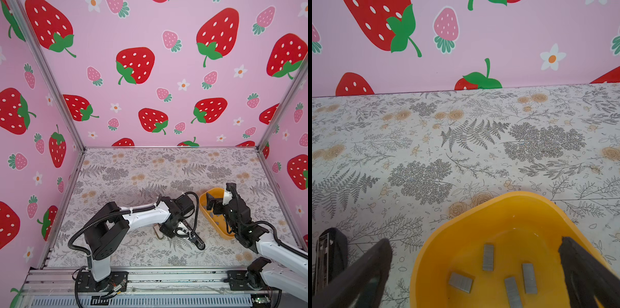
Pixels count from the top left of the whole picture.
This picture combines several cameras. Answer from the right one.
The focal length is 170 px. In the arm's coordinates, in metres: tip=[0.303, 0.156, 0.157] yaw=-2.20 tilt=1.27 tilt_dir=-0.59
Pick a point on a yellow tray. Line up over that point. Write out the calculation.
Yellow tray: pixel (435, 245)
Going straight down, the gripper lands at: (491, 294)
Error right in the picture ≈ -0.053 m
Error up in the picture ≈ 0.033 m
Picture right, in the arm's axes = (cos(yaw), sin(yaw)) = (cos(-2.20), sin(-2.20)) = (-0.589, -0.808)
Picture up, in the arm's axes = (-sin(yaw), cos(yaw)) = (0.808, -0.589)
Move = error right × picture right + error up × picture up = -0.053 × (-0.589, -0.808) + 0.033 × (0.808, -0.589) = (0.058, 0.023) m
Goal = tip + move = (0.303, 0.156) + (0.058, 0.023) = (0.361, 0.179) m
Distance to move = √(0.058² + 0.023²) = 0.062 m
Lined up already (within 0.02 m)? 0.062 ≥ 0.02, so no
